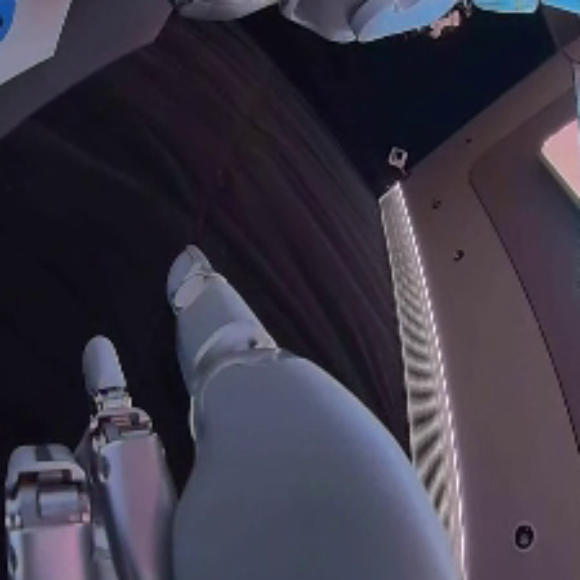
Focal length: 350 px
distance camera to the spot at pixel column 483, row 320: 1.84 metres
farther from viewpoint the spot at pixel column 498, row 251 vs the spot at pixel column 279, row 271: The spot at pixel column 498, row 251
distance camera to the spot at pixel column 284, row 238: 1.46 metres
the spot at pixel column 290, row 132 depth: 2.11 metres
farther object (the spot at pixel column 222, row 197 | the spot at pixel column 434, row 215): The spot at pixel column 434, row 215
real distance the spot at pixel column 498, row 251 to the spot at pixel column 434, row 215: 0.68 metres
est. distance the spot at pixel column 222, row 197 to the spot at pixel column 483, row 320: 1.48 metres
